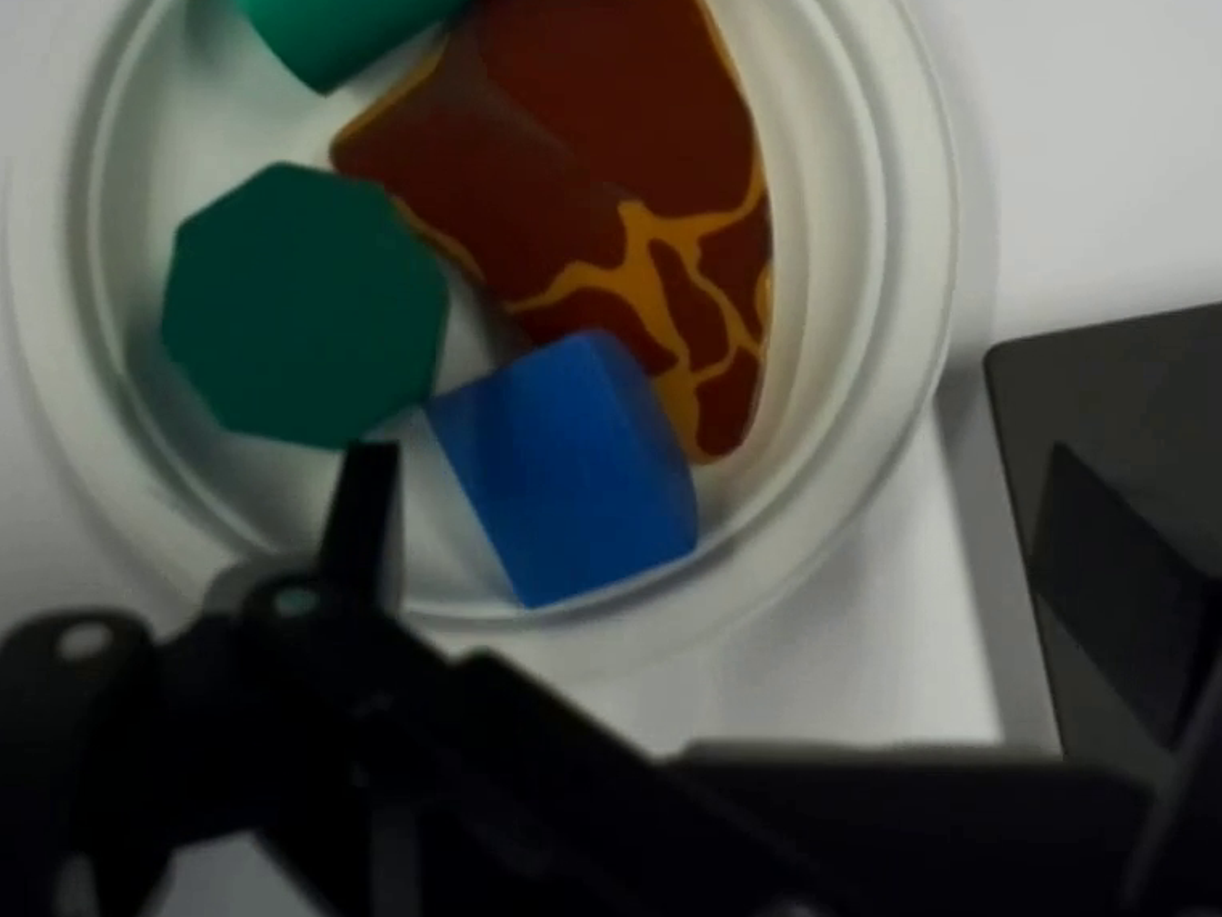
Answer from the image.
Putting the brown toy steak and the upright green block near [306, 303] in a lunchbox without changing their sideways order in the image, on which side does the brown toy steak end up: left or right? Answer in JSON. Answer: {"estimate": "right"}
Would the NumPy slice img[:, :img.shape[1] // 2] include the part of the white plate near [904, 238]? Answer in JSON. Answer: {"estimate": "no"}
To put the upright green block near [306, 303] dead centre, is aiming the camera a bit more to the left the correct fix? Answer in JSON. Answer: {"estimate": "yes"}
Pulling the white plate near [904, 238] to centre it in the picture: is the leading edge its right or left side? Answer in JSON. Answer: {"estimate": "left"}
